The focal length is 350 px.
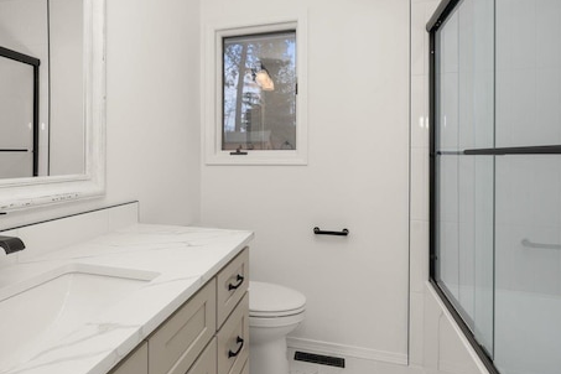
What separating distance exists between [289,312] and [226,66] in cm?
161

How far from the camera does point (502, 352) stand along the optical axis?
1.32 metres

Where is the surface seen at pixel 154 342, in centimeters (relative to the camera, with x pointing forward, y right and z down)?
(70, -25, 31)

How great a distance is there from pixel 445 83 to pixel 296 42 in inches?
34.5

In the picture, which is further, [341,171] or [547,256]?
[341,171]

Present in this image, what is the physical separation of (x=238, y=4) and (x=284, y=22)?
337mm

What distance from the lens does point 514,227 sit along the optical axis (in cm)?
132

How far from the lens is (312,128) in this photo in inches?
87.2

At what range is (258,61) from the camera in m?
2.33

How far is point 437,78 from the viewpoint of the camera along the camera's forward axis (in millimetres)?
2009

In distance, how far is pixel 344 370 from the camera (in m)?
2.12

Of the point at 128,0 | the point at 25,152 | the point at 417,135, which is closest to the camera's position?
the point at 25,152

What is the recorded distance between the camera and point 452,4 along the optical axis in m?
1.70

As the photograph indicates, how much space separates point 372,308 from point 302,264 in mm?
464

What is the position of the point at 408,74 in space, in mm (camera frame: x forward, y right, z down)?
(2088, 717, -649)

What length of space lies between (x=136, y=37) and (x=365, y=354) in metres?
2.15

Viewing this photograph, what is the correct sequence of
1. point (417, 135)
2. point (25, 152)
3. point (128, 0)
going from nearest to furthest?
point (25, 152) → point (128, 0) → point (417, 135)

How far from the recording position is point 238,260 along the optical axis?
4.12ft

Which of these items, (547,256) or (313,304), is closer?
(547,256)

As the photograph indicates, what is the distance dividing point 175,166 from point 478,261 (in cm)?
151

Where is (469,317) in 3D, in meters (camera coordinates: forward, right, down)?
(1.61, 0.76, 0.53)

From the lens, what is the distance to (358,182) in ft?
7.18

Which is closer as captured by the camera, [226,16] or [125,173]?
[125,173]
